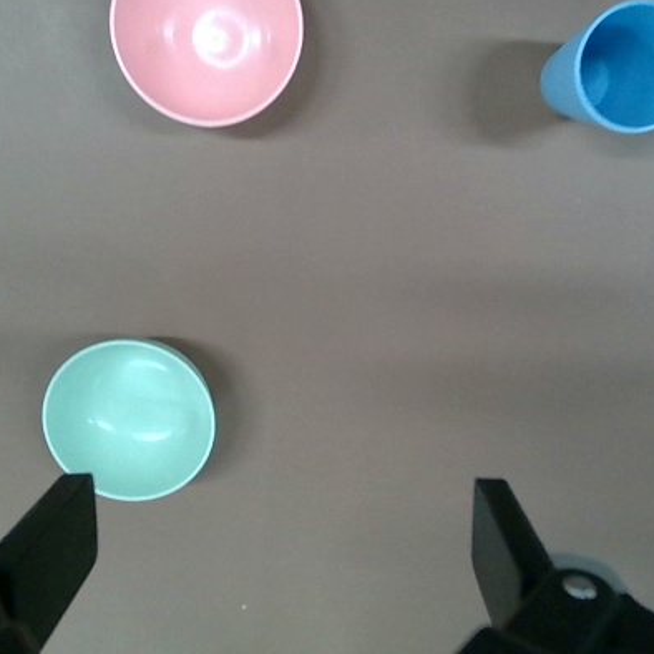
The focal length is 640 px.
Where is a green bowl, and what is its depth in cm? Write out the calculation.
Location: (126, 414)
Endpoints: (42, 420), (214, 420)
Size in pixels = 214 - 42 = 172 px
True size ≈ 13.5 cm
Distance from the camera = focal length * true size / size in pixels = 640 * 13.5 / 172 = 50.2 cm
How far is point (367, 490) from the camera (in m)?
0.574
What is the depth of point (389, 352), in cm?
55.1
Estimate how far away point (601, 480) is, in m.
0.576
